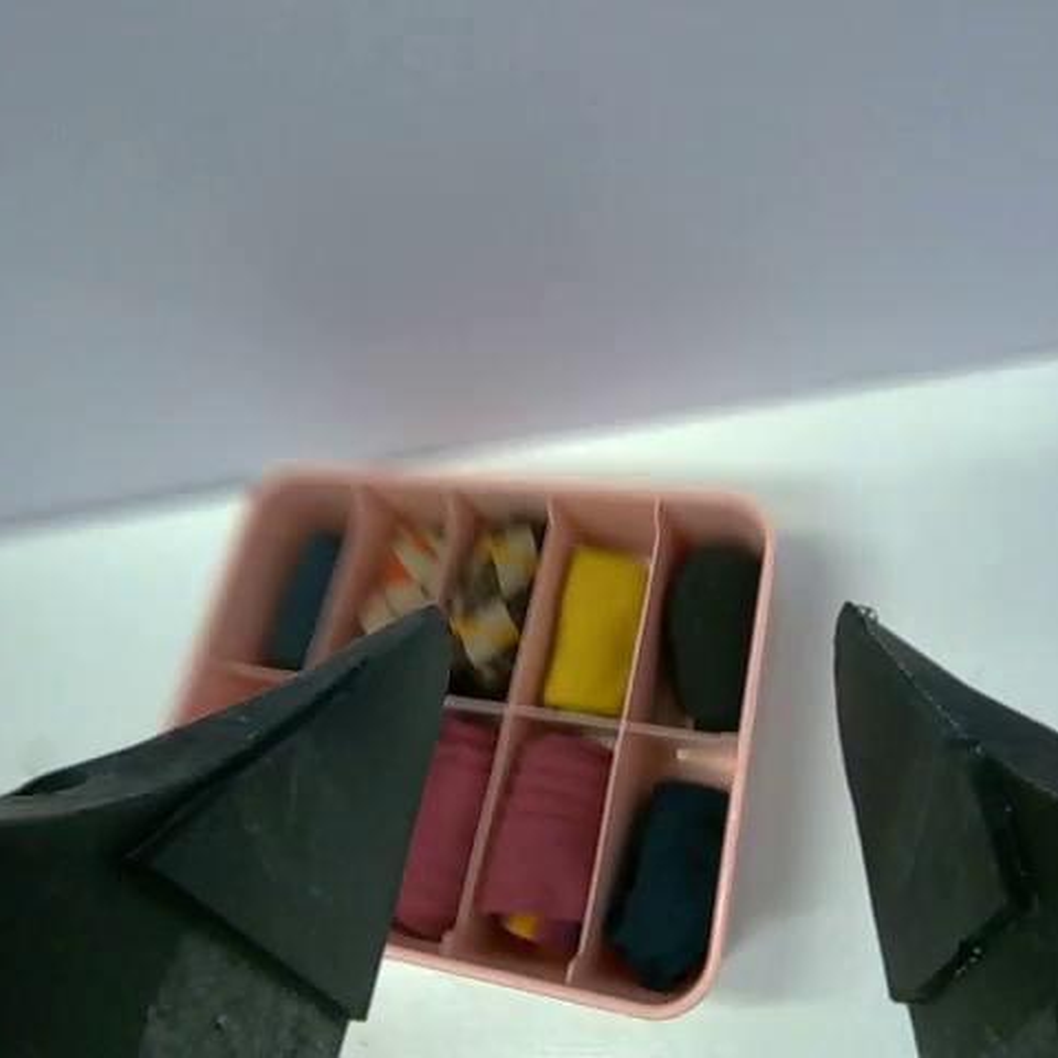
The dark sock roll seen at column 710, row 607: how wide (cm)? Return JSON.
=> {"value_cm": 4.1}
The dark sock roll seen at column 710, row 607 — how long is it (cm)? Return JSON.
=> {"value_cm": 8.8}
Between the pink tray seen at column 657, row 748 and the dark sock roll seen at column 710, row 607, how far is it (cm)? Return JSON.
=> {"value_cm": 7.1}
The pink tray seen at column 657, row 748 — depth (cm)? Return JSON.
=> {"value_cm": 40.6}
